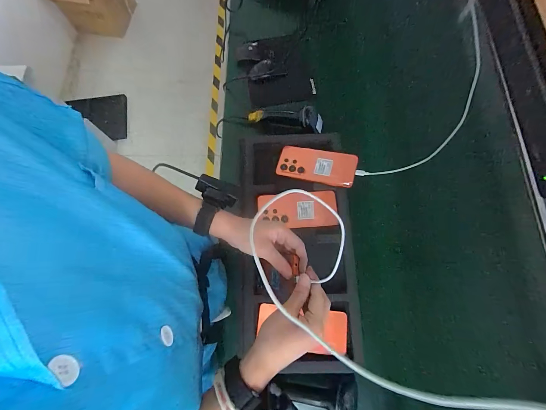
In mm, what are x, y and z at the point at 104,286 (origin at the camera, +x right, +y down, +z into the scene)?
(-138, 67, 213)

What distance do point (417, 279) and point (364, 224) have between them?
0.447 ft

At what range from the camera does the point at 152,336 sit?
0.245 meters

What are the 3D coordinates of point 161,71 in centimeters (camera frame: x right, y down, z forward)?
(-71.0, -84.9, 165.4)

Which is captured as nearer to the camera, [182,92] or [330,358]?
[330,358]

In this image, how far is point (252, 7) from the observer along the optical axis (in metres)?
0.834

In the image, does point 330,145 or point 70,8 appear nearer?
point 330,145

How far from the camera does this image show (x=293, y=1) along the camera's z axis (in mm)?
796

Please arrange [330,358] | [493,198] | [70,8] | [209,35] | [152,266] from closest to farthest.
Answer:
[152,266] → [493,198] → [330,358] → [70,8] → [209,35]

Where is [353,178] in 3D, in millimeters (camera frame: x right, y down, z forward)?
(168, -55, 546)

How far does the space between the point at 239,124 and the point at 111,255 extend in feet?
1.752

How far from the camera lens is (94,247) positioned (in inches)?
8.54

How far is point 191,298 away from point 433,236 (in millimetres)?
419

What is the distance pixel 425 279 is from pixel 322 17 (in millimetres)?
758

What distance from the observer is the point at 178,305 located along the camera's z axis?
30.0 centimetres

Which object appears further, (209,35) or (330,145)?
(209,35)

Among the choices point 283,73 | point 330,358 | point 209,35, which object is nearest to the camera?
point 330,358

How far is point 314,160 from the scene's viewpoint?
1.890 feet

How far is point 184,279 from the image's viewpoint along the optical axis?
1.070ft

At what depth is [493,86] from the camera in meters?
0.391

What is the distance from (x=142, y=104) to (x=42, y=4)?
626mm

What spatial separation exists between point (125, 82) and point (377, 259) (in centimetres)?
172.6

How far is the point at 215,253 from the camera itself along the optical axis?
537 mm
